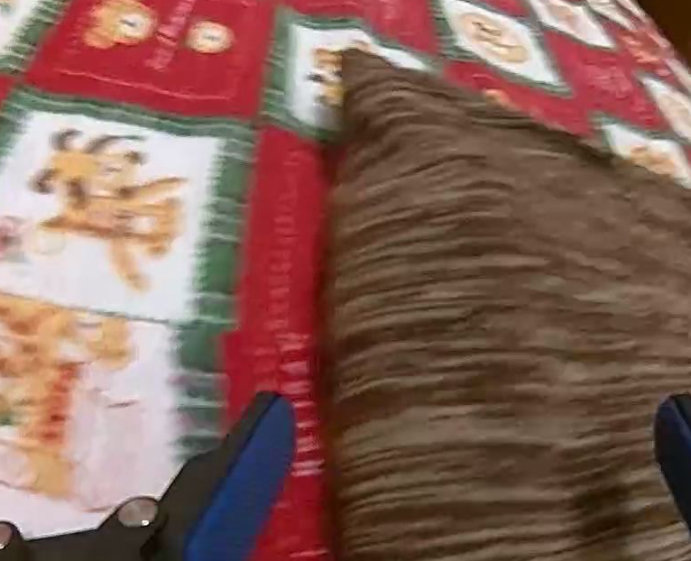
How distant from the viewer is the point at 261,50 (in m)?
0.230

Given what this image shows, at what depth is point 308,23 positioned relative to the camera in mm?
261

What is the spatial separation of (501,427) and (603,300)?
0.200 ft

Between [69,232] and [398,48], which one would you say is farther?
[398,48]

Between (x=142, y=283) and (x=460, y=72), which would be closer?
(x=142, y=283)

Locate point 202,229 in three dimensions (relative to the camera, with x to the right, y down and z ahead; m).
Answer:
(-0.043, -0.015, 0.163)

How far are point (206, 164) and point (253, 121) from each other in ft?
0.107

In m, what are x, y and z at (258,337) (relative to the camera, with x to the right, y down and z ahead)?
(-0.024, 0.015, 0.150)

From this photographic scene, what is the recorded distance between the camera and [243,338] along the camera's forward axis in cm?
14.8

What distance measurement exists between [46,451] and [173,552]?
0.182ft

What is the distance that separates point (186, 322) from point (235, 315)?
0.014 meters

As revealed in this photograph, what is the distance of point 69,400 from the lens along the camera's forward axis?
0.117 metres

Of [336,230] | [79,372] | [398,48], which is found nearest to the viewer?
[79,372]

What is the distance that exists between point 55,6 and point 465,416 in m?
0.225

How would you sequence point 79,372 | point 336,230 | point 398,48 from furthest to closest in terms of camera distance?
point 398,48, point 336,230, point 79,372

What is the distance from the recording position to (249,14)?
0.798 feet

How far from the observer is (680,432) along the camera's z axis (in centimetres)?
9.1

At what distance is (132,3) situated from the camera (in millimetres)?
215

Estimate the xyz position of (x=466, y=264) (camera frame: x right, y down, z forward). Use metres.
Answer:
(0.033, -0.004, 0.149)

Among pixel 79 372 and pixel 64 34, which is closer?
pixel 79 372

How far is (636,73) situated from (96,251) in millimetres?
444

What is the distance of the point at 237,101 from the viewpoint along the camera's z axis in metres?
0.204

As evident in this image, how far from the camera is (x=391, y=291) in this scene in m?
0.146
